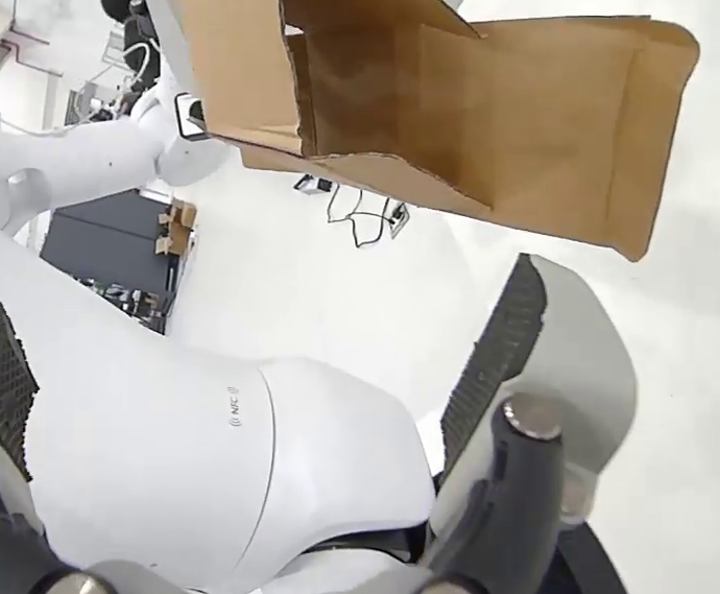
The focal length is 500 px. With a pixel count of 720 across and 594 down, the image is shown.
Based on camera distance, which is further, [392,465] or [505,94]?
[392,465]

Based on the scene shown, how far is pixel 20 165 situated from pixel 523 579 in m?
0.570

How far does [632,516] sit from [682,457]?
55 mm

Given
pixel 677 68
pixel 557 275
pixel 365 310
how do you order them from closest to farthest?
pixel 557 275, pixel 677 68, pixel 365 310

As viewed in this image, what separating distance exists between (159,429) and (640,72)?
371 mm

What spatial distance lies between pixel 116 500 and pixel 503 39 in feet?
1.215

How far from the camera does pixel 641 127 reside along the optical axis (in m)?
0.175

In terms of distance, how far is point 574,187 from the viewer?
198 mm

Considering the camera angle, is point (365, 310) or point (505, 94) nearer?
point (505, 94)

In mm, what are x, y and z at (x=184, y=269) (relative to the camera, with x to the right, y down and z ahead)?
(-1807, -238, 4788)

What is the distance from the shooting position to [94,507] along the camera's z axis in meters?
0.332

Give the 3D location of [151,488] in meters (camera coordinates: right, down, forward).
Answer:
(-0.161, 0.148, 0.361)

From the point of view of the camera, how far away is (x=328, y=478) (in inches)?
17.69

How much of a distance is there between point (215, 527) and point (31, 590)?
14.68 inches

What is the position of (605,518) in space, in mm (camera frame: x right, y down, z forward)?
(177, 164, 398)

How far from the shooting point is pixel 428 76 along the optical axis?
205mm

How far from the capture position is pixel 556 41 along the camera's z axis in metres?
0.178

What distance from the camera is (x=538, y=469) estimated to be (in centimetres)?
7.8

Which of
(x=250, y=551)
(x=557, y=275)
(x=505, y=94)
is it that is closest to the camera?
(x=557, y=275)

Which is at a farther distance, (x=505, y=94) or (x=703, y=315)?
(x=703, y=315)

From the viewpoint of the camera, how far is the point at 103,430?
1.141 feet

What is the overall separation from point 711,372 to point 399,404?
0.995 ft

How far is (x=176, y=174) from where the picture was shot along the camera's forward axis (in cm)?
58.8
